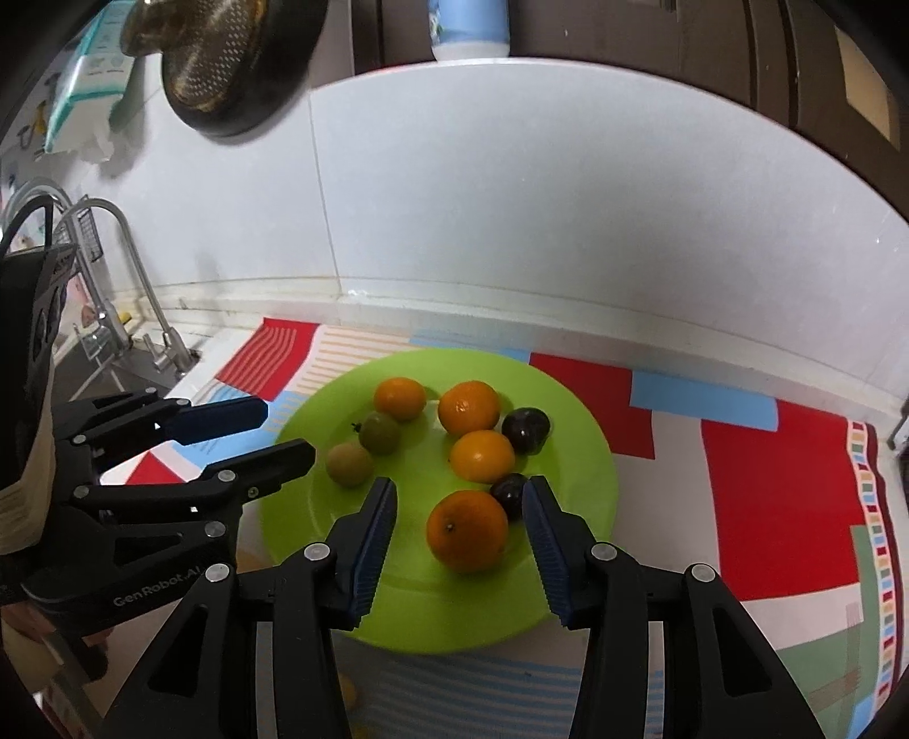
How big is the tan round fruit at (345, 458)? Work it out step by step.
Physical span ≈ 2.9 cm
Opposite edges: (336, 445), (362, 484)
Span in the image = √((362 - 336)² + (484 - 445)²) = 47 px
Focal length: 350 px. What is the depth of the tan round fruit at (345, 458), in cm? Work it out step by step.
Depth = focal length × physical span / span in the image = 350 × 2.9 / 47 = 21.6 cm
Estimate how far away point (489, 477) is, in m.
0.192
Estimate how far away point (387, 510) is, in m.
0.102
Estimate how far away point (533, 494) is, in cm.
10.6
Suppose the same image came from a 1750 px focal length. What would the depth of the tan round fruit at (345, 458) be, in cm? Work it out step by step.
Depth = focal length × physical span / span in the image = 1750 × 2.9 / 47 = 108.0 cm
